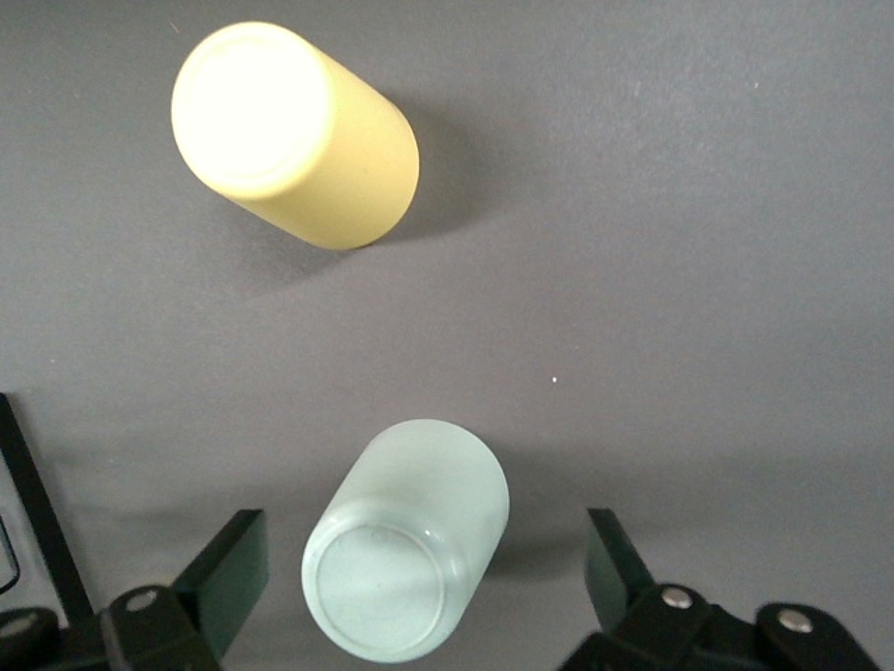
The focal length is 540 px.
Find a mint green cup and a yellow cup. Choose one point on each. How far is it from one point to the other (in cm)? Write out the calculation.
Mint green cup: at (408, 559), depth: about 16.3 cm
Yellow cup: at (296, 133), depth: about 16.6 cm
Difference across the image: about 13.5 cm
Depth difference = 16.6 - 16.3 = 0.3 cm
Total distance = sqrt(difference across the image^2 + depth difference^2) = sqrt(13.5^2 + 0.3^2) = 13.5 cm
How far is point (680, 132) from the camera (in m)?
0.230
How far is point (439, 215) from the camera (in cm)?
24.7
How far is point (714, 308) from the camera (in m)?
0.233
